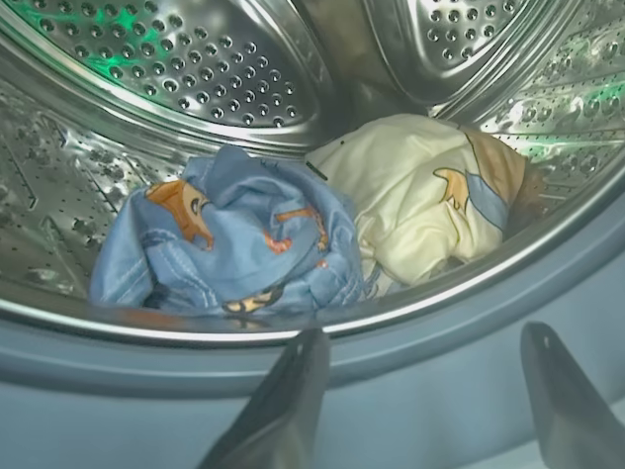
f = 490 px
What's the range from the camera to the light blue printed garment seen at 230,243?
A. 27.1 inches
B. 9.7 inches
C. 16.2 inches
B.
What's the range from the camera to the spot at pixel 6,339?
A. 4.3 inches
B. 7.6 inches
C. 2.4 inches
B.
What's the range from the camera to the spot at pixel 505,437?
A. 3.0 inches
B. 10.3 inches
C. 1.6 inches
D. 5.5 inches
D.
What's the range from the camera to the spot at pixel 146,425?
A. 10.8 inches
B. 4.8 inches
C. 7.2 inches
C.
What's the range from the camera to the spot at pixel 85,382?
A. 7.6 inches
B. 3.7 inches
A.
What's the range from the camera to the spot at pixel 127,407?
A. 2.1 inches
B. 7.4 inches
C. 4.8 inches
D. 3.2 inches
B.
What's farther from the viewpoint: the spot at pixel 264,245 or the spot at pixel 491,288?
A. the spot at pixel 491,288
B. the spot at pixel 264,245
B.
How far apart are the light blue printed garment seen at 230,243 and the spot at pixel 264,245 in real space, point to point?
0.6 inches
